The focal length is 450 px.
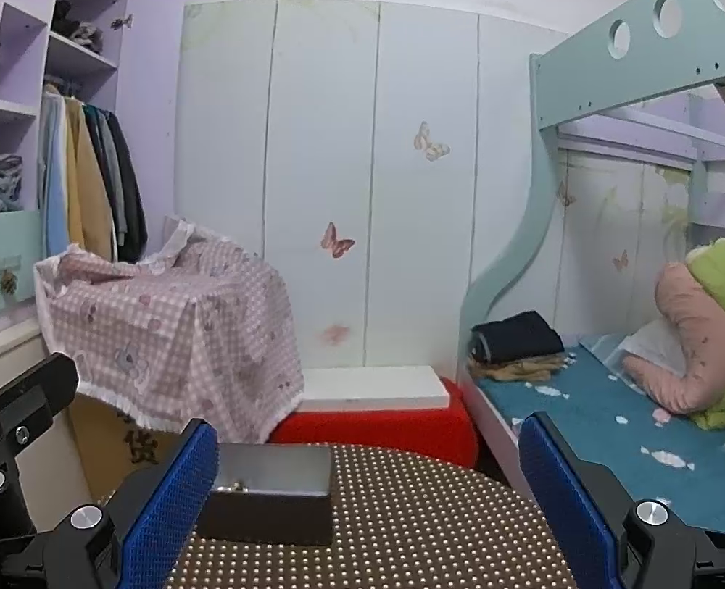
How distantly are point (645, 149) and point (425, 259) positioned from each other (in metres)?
1.14

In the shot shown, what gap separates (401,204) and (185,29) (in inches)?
45.26

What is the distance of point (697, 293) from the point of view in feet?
3.99

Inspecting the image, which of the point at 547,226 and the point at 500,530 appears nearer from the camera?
the point at 500,530

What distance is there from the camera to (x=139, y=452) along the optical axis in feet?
3.38

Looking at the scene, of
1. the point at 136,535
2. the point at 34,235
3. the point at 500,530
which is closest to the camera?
the point at 136,535

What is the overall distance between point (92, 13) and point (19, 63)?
0.65 m

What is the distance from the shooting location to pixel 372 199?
1.68 m

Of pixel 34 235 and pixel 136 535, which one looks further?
pixel 34 235

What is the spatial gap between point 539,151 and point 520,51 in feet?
1.46

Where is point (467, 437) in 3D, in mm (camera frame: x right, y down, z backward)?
(369, 503, -1493)

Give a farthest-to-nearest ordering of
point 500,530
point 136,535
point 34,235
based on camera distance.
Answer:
point 34,235 → point 500,530 → point 136,535

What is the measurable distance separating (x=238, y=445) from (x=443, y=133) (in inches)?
58.18

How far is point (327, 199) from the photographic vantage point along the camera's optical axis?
5.473 ft

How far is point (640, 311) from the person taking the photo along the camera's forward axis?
1809 millimetres

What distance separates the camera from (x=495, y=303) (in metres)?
1.77

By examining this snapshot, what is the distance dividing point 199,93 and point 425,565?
5.639ft

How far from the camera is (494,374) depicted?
5.006 ft

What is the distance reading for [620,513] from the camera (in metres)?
0.07

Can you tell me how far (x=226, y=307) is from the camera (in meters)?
1.10

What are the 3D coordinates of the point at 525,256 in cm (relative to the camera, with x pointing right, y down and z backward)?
(65.5, -15.5, -172.4)

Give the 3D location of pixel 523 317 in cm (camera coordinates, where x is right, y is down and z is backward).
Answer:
(61.7, 8.6, -165.0)

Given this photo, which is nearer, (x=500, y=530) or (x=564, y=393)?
(x=500, y=530)
